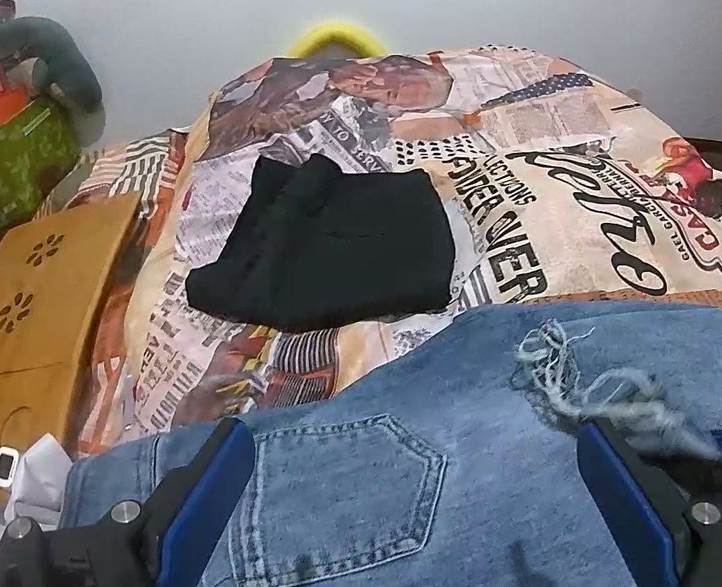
* **lens-to-surface at <74, 518> distance:** 21.2 cm
* **the surface at <278, 274> camera depth:** 42.4 cm
* **the surface at <299, 43> camera depth:** 124.3 cm
* **more distant: the surface at <129, 393> or the surface at <620, 43>:** The surface at <620, 43>
* **the surface at <655, 459> camera depth:** 15.4 cm
* **the surface at <122, 414> depth:** 40.3 cm
